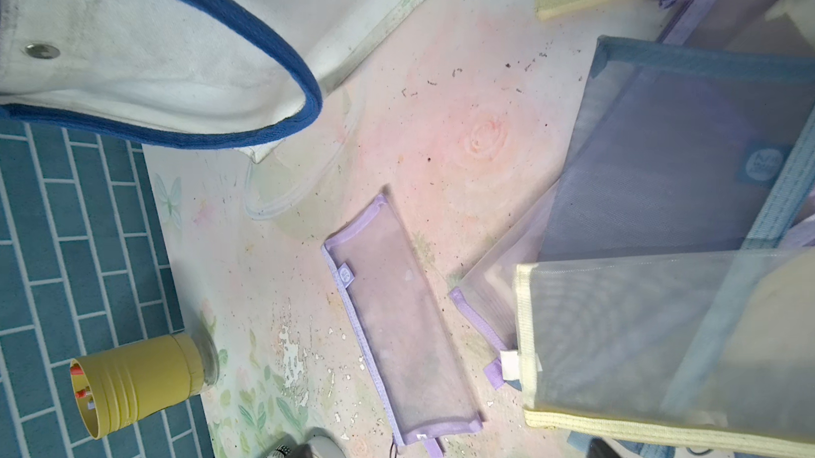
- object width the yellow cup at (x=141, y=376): 4.1 in
